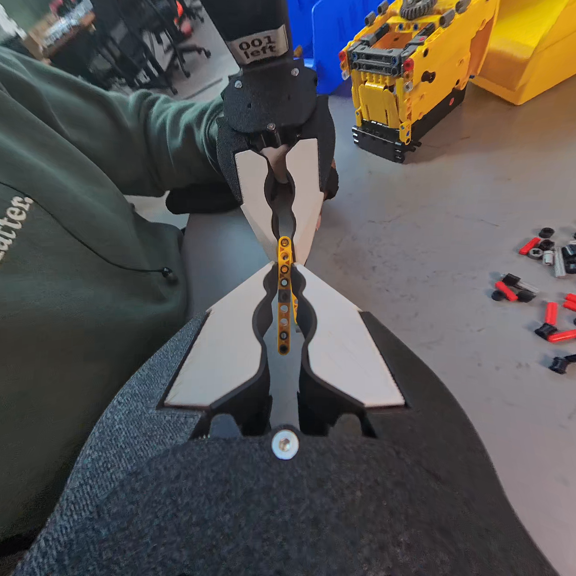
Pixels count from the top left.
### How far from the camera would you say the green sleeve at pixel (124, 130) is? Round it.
33 cm.

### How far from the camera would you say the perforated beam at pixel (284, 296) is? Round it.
14 cm.

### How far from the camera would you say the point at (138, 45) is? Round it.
265 cm.

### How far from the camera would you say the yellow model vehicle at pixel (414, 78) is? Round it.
20 cm.

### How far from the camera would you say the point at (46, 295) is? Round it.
19 cm.

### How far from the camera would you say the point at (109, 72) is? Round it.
280 cm.

